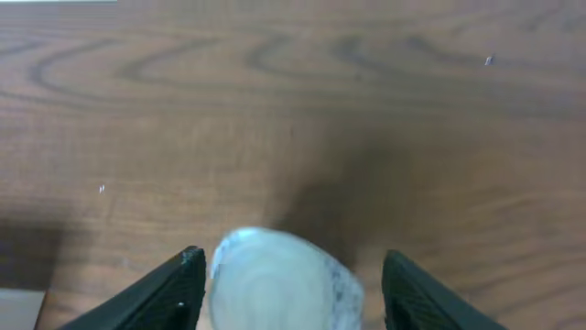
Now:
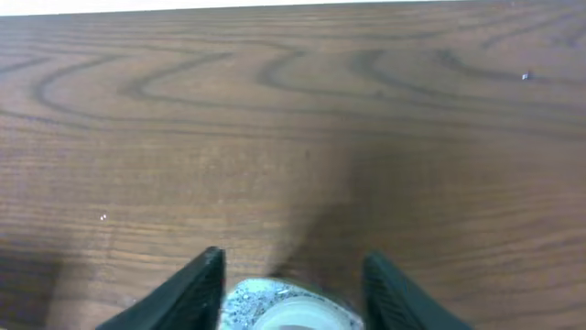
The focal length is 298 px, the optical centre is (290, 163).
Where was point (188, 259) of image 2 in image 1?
[182, 226]
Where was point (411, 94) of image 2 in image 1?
[387, 76]
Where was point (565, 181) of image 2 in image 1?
[520, 152]
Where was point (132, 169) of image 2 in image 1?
[128, 145]
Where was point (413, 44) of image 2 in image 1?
[390, 31]
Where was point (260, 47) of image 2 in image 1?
[248, 32]
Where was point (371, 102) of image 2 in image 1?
[350, 83]
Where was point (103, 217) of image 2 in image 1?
[101, 189]
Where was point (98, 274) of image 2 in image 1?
[98, 240]
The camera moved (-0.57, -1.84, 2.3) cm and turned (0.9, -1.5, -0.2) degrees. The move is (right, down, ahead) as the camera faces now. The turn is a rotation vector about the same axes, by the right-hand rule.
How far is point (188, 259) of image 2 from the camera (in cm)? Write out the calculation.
Match in image 1: (182, 226)
Lens distortion: small
Corrected for the turn = (182, 226) rotated by (-0.9, 1.5, 0.2) degrees = (190, 230)
Shift in y = 230 − 259 = -29 px
Pixels from centre = 230 − 163 = 67 px
Depth = (focal length × move down − pixels from centre × move ahead) ÷ shift = (298 × (-1.84) − 67 × 2.3) ÷ (-29) = (-548.32 − 154.1) ÷ (-29) = -702.42 ÷ (-29) = 24.2 cm
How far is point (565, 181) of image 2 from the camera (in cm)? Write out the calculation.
Match in image 1: (520, 152)
Lens distortion: small
Corrected for the turn = (520, 152) rotated by (-0.9, 1.5, 0.2) degrees = (533, 157)
Shift in x = 533 − 565 = -32 px
Pixels from centre = 533 − 290 = 243 px
Depth = (focal length × move right − pixels from centre × move ahead) ÷ shift = (298 × (-0.57) − 243 × 2.3) ÷ (-32) = (-169.86 − 558.9) ÷ (-32) = -728.76 ÷ (-32) = 22.8 cm
